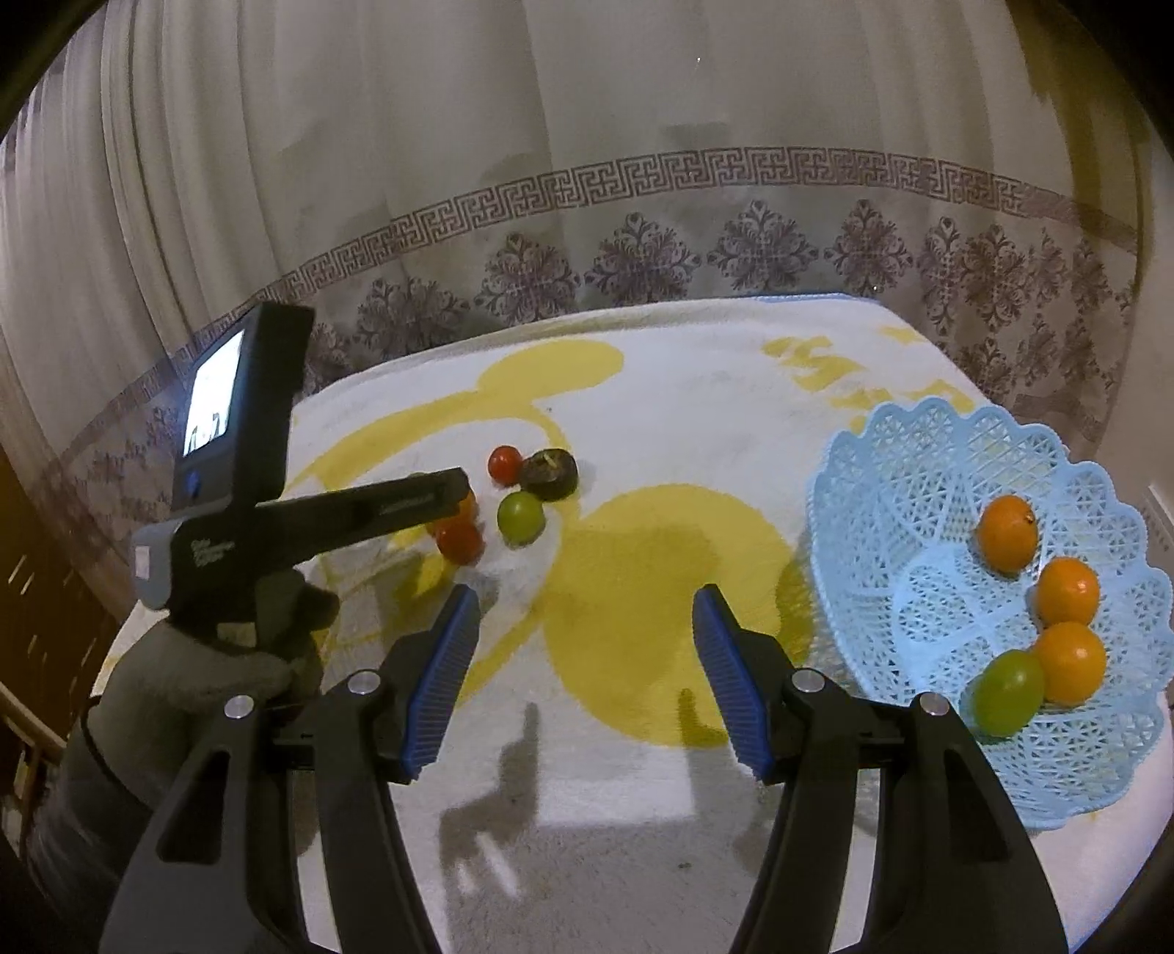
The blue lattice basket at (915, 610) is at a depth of 6.2 in.
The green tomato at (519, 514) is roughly 1.1 in across.
